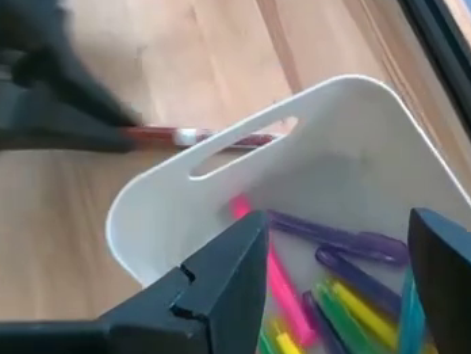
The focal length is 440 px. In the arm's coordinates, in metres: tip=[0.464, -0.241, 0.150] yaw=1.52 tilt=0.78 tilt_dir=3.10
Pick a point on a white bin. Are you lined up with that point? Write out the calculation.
White bin: at (328, 143)
Where the gripper would land if it went straight down: (324, 290)
Gap right in the picture ≈ 0.004 m
Gap up in the picture ≈ 0.082 m
Picture right, in the arm's axes = (cos(yaw), sin(yaw)) = (cos(1.52), sin(1.52)) = (0.051, 0.999)
Picture up, in the arm's axes = (-sin(yaw), cos(yaw)) = (-0.999, 0.051)
Move = gap right * picture right + gap up * picture up = 0.004 * (0.051, 0.999) + 0.082 * (-0.999, 0.051) = (-0.082, 0.008) m
Goal = tip + move = (0.464, -0.241) + (-0.082, 0.008) = (0.382, -0.233) m
Length of the move = sqrt((-0.082)^2 + 0.008^2) = 0.082 m
Lined up (within 0.02 m)? 0.082 >= 0.02, so no
